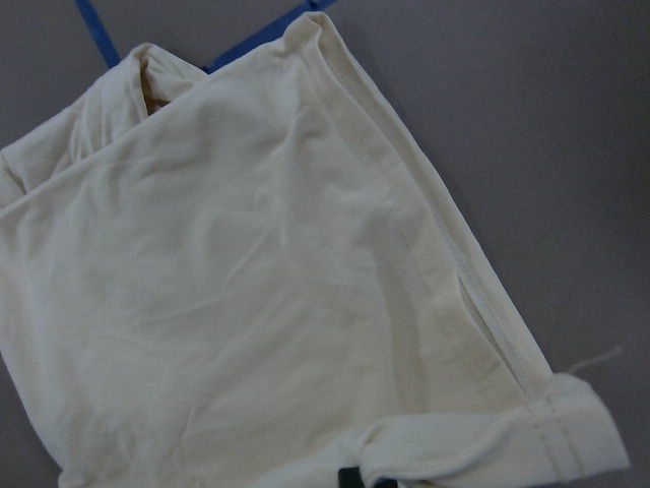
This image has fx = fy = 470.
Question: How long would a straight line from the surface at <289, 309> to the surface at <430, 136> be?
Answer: 0.128 m

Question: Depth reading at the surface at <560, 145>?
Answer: 0.254 m

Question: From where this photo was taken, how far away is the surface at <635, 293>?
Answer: 0.250 m

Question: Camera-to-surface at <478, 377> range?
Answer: 0.260 m

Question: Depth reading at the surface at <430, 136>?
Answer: 0.266 m

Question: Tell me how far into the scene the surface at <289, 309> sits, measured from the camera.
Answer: 0.277 m

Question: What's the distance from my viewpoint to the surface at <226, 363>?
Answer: 0.285 m

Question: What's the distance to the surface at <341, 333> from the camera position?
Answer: 0.272 m

